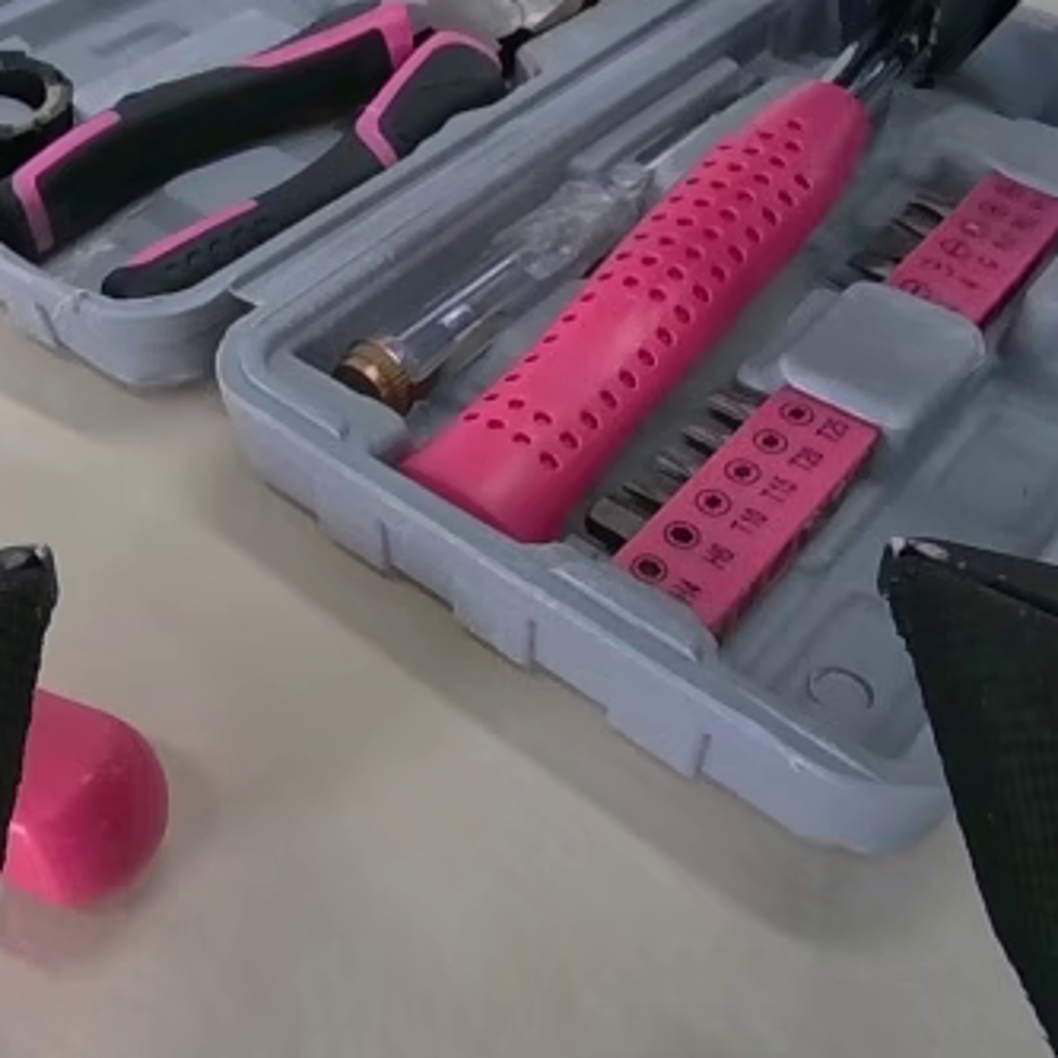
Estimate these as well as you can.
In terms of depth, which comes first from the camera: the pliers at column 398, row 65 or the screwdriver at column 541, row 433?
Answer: The screwdriver
